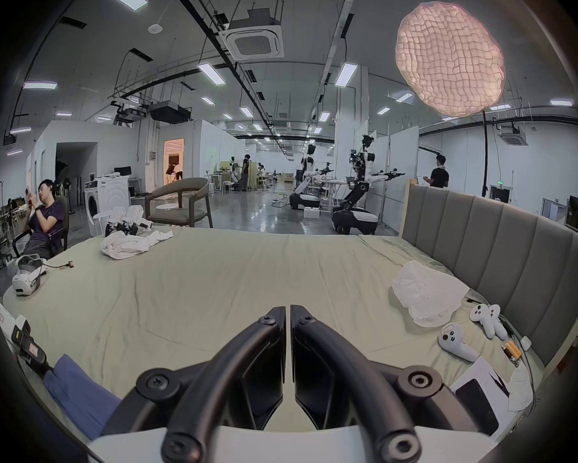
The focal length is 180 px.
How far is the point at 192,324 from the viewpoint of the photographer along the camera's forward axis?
0.352 m

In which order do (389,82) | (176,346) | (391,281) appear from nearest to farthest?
(176,346), (391,281), (389,82)

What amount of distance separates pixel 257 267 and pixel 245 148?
7.913m

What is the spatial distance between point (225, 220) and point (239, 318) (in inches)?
122.94

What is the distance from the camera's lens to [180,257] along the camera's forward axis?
0.659 meters

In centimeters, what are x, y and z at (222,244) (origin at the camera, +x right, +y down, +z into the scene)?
(-31.8, 6.2, 82.8)

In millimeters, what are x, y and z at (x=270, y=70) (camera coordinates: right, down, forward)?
(-677, -5812, 4859)

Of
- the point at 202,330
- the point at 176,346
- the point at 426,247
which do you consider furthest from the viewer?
the point at 426,247

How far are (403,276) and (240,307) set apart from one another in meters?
0.490

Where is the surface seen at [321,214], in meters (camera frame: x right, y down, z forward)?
(0.696, -0.360, 3.843)

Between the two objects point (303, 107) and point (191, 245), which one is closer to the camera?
point (191, 245)

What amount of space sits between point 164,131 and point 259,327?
8.804 m

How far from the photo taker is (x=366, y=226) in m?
2.521

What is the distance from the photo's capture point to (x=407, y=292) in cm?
42.5

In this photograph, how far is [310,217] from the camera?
11.691ft

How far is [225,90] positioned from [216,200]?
14.992ft

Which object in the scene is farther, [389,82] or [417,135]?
[389,82]

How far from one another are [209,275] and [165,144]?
8164 mm

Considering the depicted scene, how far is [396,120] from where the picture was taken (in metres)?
5.969

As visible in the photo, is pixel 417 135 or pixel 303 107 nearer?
pixel 417 135

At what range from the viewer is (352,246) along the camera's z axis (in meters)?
0.887

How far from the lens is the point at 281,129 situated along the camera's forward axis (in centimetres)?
709.7

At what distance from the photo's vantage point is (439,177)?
3005 millimetres
